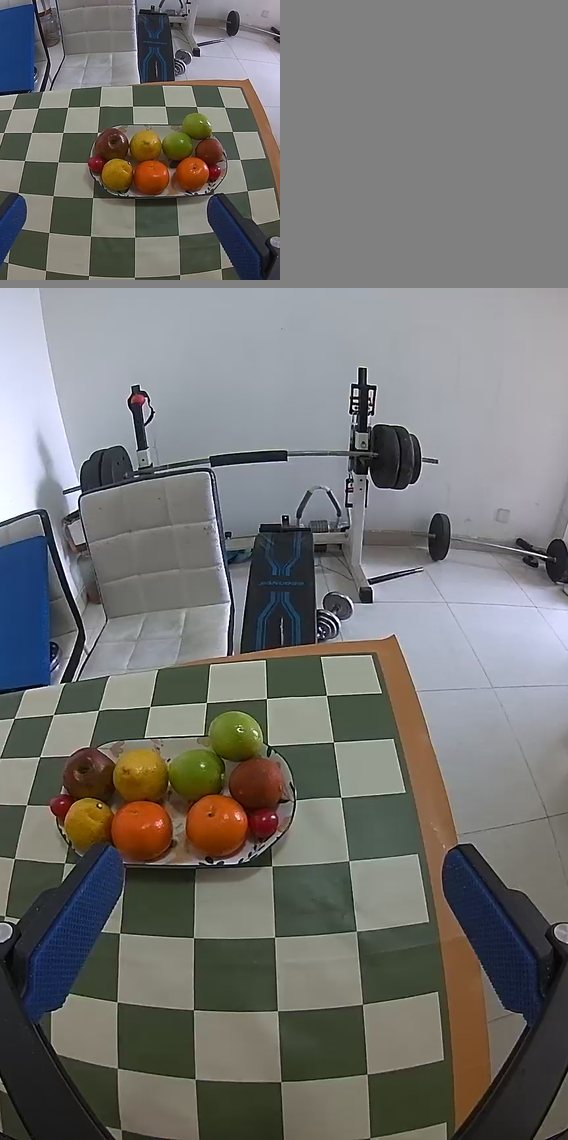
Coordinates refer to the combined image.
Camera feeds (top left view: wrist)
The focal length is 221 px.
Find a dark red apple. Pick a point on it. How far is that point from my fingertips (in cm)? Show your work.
Where the fingertips would meet: pixel (115, 187), depth ≈ 13.1 cm
Dark red apple: pixel (112, 144), depth ≈ 40.0 cm
Ahead = object depth - fingertip depth = 40.0 - 13.1 = 26.9 cm
Right of the fingertips ≈ -0.6 cm
Down from the fingertips ≈ -1.0 cm
Total distance = sqrt(ahead^2 + right^2 + down^2) = sqrt(26.9^2 + (-0.6)^2 + (-1.0)^2) = 26.9 cm
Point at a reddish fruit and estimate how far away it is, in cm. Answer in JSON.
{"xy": [208, 151], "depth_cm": 39.0}
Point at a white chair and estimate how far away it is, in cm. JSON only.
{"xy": [95, 30], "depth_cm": 105.4}
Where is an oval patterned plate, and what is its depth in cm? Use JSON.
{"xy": [113, 191], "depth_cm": 38.5}
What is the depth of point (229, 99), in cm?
53.3
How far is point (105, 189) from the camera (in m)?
0.417
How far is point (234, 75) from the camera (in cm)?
164.1
